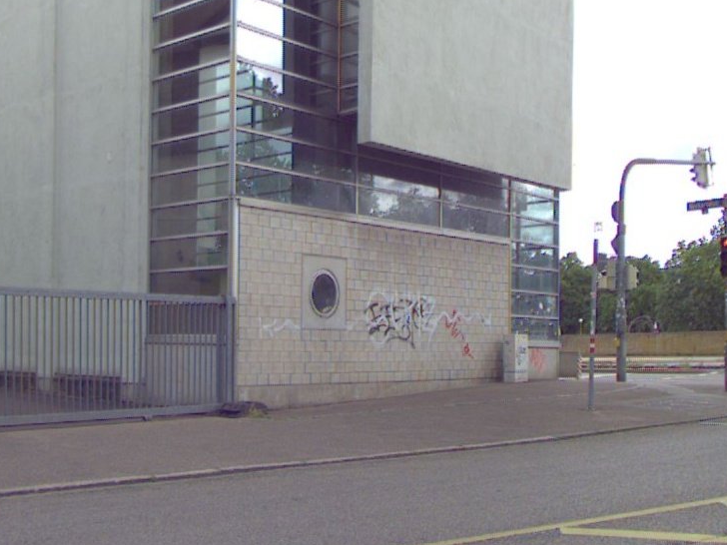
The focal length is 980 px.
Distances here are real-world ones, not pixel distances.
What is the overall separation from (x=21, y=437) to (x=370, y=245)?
10.2m

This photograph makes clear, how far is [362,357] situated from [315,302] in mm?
1683

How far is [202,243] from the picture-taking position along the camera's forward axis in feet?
91.8

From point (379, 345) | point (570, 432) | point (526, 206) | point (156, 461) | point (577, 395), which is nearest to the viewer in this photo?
point (156, 461)

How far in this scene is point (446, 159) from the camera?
22.5 metres

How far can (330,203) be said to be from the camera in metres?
19.7

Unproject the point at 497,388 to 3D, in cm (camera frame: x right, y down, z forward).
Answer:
(263, 224, 1998)

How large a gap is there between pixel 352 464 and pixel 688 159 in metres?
24.4

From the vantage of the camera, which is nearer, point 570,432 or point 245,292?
point 570,432

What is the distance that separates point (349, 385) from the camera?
19991 millimetres

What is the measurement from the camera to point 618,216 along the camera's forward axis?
2740 centimetres

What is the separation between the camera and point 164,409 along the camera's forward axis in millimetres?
15935

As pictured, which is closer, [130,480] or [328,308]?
[130,480]

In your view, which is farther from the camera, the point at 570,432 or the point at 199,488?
the point at 570,432

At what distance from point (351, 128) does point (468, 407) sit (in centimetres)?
562

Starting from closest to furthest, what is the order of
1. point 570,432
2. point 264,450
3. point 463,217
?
point 264,450
point 570,432
point 463,217

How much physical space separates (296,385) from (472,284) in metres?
6.59

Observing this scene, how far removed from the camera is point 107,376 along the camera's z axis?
19040mm

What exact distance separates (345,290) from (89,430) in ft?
26.6

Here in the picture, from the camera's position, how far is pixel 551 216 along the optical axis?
88.0 feet

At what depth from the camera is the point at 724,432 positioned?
13.6 m

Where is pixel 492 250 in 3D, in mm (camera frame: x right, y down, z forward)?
(3065, -506, 24540)

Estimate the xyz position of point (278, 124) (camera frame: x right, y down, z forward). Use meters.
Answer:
(-1.77, -2.90, 20.17)
